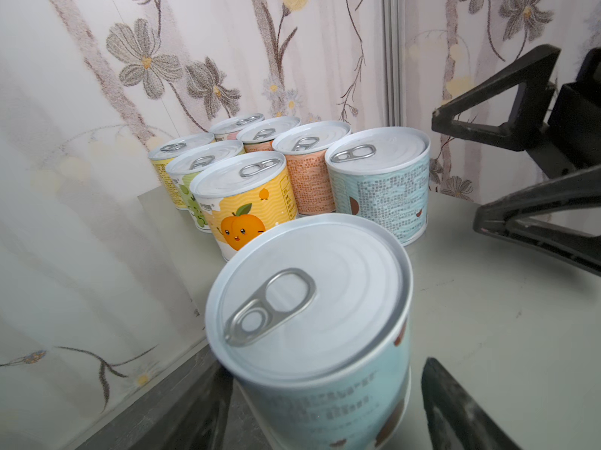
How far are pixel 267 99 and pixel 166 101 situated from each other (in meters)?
0.198

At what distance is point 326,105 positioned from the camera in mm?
655

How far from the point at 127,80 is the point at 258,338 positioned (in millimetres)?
497

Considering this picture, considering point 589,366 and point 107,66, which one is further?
point 107,66

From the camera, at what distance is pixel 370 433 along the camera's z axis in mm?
82

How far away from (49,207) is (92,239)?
0.070 m

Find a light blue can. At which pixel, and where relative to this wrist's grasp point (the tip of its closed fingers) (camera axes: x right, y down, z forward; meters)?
[310, 311], offset (-0.006, -0.023, -0.012)

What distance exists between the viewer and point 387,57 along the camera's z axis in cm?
70.1

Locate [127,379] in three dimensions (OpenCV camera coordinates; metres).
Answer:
(-0.353, 0.298, 0.567)

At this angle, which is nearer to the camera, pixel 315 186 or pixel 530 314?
pixel 530 314

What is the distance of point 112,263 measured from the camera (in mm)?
492

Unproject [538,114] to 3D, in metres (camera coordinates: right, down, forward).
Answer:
(0.169, -0.073, 0.160)

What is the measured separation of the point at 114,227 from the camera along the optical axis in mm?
479

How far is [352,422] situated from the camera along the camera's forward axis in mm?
75

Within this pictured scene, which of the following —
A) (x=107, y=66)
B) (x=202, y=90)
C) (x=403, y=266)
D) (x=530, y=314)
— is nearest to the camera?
(x=403, y=266)

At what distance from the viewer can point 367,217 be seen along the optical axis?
166 millimetres

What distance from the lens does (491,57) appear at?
1.721 ft

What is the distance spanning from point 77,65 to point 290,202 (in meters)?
0.410
